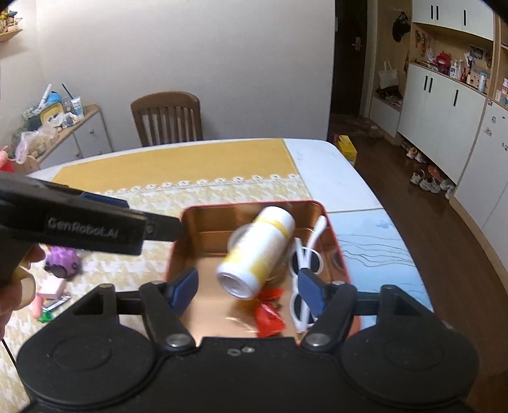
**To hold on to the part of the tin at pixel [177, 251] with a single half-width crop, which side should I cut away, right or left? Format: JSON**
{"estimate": "right"}

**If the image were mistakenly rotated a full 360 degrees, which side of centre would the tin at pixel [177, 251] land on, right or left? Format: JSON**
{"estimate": "left"}

